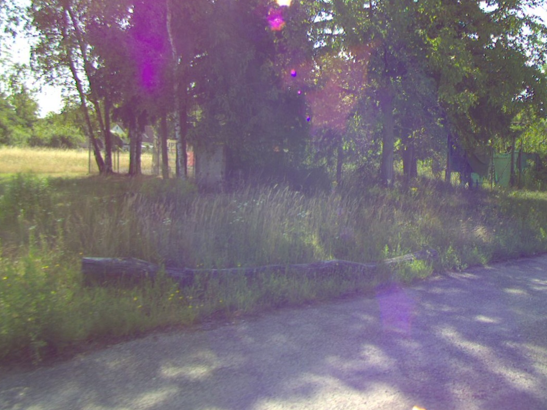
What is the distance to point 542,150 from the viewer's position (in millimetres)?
25614

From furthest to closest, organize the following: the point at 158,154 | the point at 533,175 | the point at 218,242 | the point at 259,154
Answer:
the point at 158,154 → the point at 533,175 → the point at 259,154 → the point at 218,242

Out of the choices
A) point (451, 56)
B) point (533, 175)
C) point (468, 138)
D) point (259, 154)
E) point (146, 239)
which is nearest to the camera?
point (146, 239)

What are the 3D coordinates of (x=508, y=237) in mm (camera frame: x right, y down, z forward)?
(3993, 538, 8490)

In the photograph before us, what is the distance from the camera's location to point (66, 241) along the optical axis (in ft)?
22.8

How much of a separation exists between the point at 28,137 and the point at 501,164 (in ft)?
237

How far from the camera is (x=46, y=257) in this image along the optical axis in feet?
22.1

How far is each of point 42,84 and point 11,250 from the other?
1870 cm

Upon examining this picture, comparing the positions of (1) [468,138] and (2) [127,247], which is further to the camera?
(1) [468,138]

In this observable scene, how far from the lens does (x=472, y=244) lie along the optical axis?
887cm

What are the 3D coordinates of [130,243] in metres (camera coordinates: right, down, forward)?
(-1.81, 0.46, 6.87)

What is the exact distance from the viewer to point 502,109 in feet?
53.5

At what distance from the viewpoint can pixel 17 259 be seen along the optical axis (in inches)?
250

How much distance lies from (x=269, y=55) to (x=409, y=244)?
797 cm

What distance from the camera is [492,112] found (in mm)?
16456

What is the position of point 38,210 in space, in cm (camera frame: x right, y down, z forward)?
(-396, 7, 923)

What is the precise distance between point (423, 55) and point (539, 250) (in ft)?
17.4

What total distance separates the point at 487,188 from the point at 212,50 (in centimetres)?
1202

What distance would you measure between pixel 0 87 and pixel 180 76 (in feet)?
53.1

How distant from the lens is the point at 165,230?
26.0 feet

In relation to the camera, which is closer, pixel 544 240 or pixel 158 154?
pixel 544 240

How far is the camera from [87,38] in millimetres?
13121

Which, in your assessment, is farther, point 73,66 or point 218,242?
point 73,66
